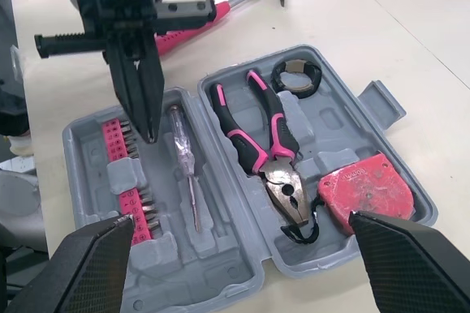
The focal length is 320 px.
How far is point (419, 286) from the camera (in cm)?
6.8
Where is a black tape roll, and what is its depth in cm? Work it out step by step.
Location: (294, 66)
Edge pixels: (273, 71), (319, 83)
Size in pixels = sqrt((319 - 273)**2 + (83 - 71)**2) = 48 px
Actual size ~ 4.3 cm
Depth = focal length * actual size / size in pixels = 320 * 4.3 / 48 = 28.7 cm
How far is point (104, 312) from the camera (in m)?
0.075
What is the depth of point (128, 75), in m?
0.206
